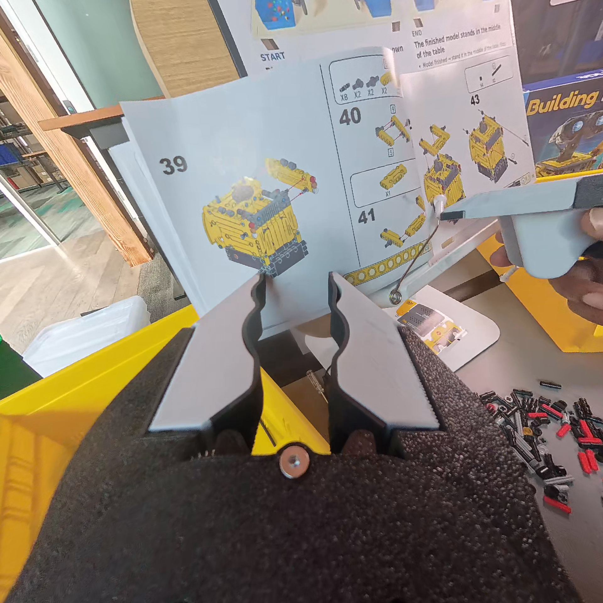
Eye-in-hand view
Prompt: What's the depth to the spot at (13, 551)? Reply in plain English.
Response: The depth at the spot at (13, 551) is 7.1 in.

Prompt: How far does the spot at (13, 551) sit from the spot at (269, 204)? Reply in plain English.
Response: Going straight from the spot at (269, 204) to the spot at (13, 551) covers 11.8 in.

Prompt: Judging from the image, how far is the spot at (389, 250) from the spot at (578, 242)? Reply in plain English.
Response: The straight-line distance between the spot at (389, 250) and the spot at (578, 242) is 4.2 in.

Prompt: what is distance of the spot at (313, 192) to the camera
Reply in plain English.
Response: The distance from the camera to the spot at (313, 192) comes out to 5.9 in.

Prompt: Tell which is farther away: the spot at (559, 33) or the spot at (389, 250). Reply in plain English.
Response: Of the spot at (559, 33) and the spot at (389, 250), the one with the larger depth is the spot at (559, 33).

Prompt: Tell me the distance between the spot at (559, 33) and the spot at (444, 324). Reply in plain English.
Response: The spot at (559, 33) and the spot at (444, 324) are 18.1 in apart.

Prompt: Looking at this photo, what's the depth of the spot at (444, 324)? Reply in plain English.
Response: As far as I can tell, the spot at (444, 324) is 13.7 in from the camera.

